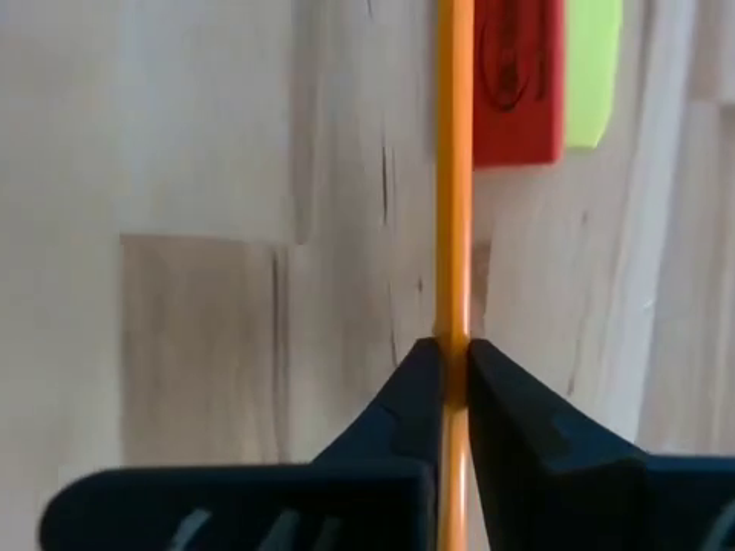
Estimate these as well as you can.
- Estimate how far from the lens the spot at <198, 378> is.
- Approximately 11.8 centimeters
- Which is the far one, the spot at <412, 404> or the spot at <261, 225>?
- The spot at <261, 225>
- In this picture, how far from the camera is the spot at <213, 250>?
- Approximately 11.4 centimeters
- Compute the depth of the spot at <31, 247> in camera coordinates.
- Approximately 11.4 centimeters
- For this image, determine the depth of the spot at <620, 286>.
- Approximately 11.5 centimeters
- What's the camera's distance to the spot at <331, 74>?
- Approximately 10.9 centimeters
